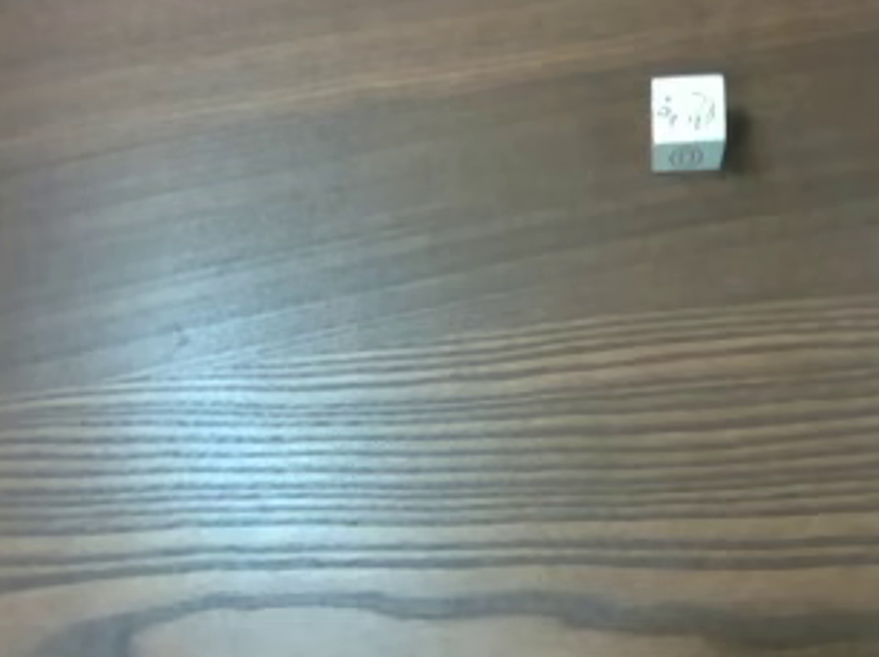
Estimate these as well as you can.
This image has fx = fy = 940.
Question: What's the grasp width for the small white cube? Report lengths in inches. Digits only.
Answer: 1.2

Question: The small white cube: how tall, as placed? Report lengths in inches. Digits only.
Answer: 1.5

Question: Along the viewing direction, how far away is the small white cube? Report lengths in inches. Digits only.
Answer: 15.2

